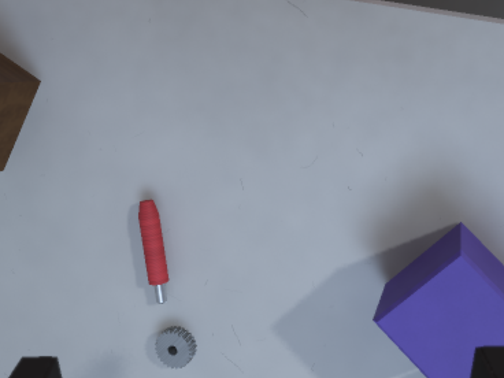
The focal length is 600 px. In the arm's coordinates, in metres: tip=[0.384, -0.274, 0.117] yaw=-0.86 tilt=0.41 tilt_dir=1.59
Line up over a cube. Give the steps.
Cube: pixel (456, 311)
Where the gripper would land: (365, 215)
Offset right in the image ≈ 0.041 m
Offset up in the image ≈ -0.023 m
Image right, in the arm's axes = (cos(yaw), sin(yaw)) = (cos(-0.86), sin(-0.86)) = (0.652, -0.758)
Image up, in the arm's axes = (-sin(yaw), cos(yaw)) = (0.758, 0.652)
Move = offset right * image right + offset up * image up = 0.041 * (0.652, -0.758) + (-0.023) * (0.758, 0.652) = (0.009, -0.046) m
Goal = tip + move = (0.384, -0.274) + (0.009, -0.046) = (0.393, -0.320) m
Distance to move = sqrt(0.009^2 + (-0.046)^2) = 0.047 m
Already lined up (within 0.02 m)? 0.047 >= 0.02, so no
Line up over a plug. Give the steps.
Plug: pixel (154, 248)
Where the gripper would land: (365, 215)
Offset right in the image ≈ -0.101 m
Offset up in the image ≈ -0.020 m
Image right, in the arm's axes = (cos(yaw), sin(yaw)) = (cos(-0.86), sin(-0.86)) = (0.652, -0.758)
Image up, in the arm's axes = (-sin(yaw), cos(yaw)) = (0.758, 0.652)
Move = offset right * image right + offset up * image up = -0.101 * (0.652, -0.758) + (-0.020) * (0.758, 0.652) = (-0.081, 0.064) m
Goal = tip + move = (0.384, -0.274) + (-0.081, 0.064) = (0.303, -0.210) m
Distance to move = sqrt((-0.081)^2 + 0.064^2) = 0.103 m
Already lined up (within 0.02 m)? 0.103 >= 0.02, so no
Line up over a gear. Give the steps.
Gear: pixel (175, 347)
Where the gripper would land: (365, 215)
Offset right in the image ≈ -0.092 m
Offset up in the image ≈ -0.072 m
Image right, in the arm's axes = (cos(yaw), sin(yaw)) = (cos(-0.86), sin(-0.86)) = (0.652, -0.758)
Image up, in the arm's axes = (-sin(yaw), cos(yaw)) = (0.758, 0.652)
Move = offset right * image right + offset up * image up = -0.092 * (0.652, -0.758) + (-0.072) * (0.758, 0.652) = (-0.115, 0.023) m
Goal = tip + move = (0.384, -0.274) + (-0.115, 0.023) = (0.269, -0.251) m
Distance to move = sqrt((-0.115)^2 + 0.023^2) = 0.117 m
Already lined up (within 0.02 m)? 0.117 >= 0.02, so no
